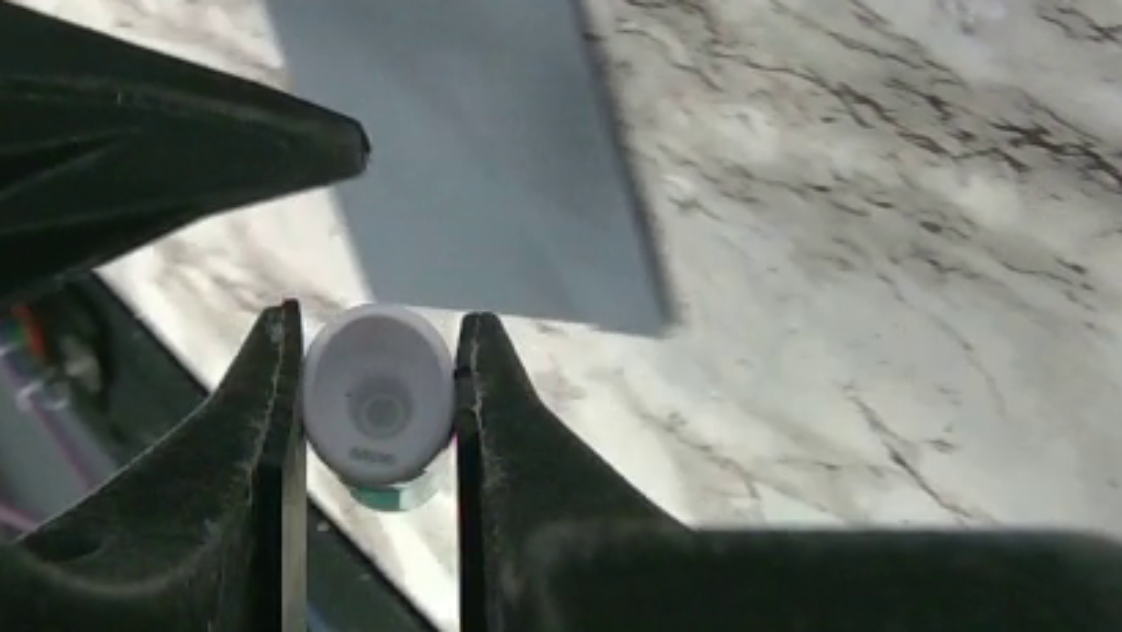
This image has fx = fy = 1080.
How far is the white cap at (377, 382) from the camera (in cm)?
12.6
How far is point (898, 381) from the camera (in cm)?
19.1
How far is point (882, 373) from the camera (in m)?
0.194
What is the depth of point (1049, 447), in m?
0.175
